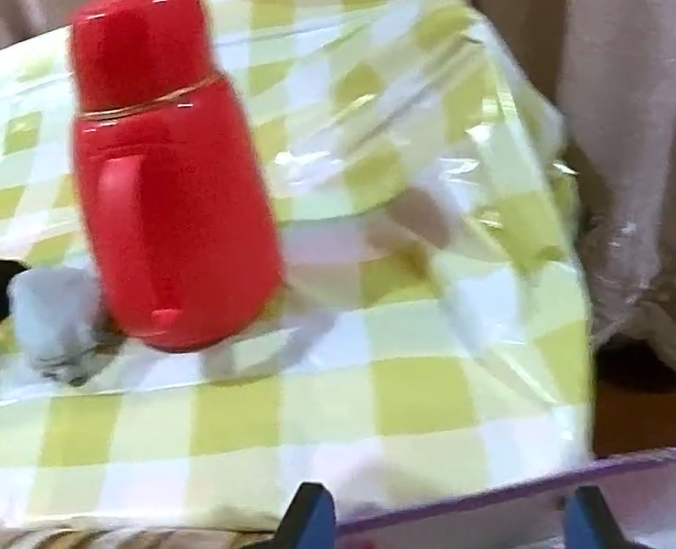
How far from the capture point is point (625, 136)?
678 millimetres

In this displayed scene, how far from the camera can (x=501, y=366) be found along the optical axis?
327 mm

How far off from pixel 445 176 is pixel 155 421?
0.264m

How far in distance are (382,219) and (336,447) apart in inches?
8.51

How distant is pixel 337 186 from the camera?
50.1cm

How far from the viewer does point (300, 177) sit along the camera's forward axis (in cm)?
52.6

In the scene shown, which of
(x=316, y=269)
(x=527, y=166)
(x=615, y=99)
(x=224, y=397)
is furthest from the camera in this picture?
(x=615, y=99)

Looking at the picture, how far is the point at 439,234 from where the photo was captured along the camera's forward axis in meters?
0.411

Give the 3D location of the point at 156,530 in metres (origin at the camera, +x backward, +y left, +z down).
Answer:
(-0.262, 0.100, 0.127)

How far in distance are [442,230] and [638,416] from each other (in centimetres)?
78.4

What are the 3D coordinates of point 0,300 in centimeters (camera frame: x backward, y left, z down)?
(-42.9, 29.7, 1.2)

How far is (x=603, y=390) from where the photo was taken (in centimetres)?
100.2

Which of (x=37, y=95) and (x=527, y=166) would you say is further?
(x=37, y=95)

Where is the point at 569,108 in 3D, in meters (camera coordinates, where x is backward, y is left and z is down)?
(-0.706, -0.305, -0.236)

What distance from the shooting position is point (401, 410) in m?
0.316

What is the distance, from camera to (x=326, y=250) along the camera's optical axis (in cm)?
45.0

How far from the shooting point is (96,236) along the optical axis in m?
0.329

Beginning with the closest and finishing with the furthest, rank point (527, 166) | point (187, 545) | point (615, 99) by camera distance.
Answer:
point (187, 545) → point (527, 166) → point (615, 99)

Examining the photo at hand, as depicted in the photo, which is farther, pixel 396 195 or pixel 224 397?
pixel 396 195

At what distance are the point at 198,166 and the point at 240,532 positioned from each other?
0.664 feet

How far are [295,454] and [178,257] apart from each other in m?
0.134

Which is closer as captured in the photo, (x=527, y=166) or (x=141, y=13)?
(x=141, y=13)

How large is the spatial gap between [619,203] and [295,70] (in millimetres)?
486
